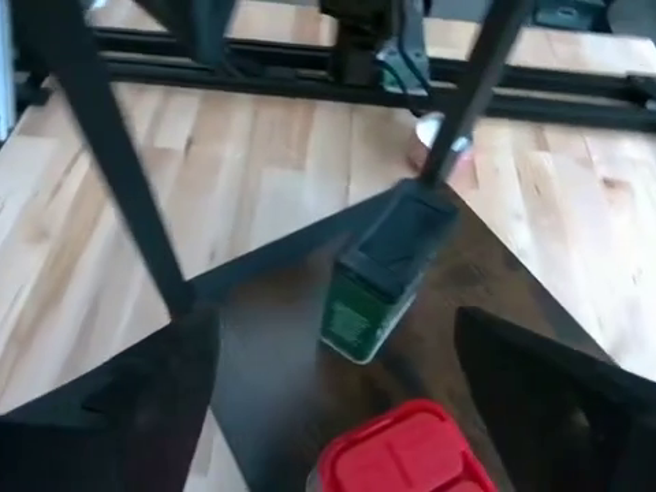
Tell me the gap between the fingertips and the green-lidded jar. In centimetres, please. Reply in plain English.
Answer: The fingertips are 6.7 cm from the green-lidded jar.
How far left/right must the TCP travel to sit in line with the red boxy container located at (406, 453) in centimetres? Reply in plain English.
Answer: Approximately 2.3 cm to the right.
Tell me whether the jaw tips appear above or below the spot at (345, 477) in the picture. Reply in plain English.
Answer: In the picture, the jaw tips are above the spot at (345, 477).
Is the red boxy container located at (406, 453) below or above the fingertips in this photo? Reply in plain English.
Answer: The red boxy container located at (406, 453) appears below the fingertips in the photo.
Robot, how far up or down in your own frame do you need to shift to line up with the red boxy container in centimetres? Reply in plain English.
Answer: Moving 5.1 cm down aligns it.
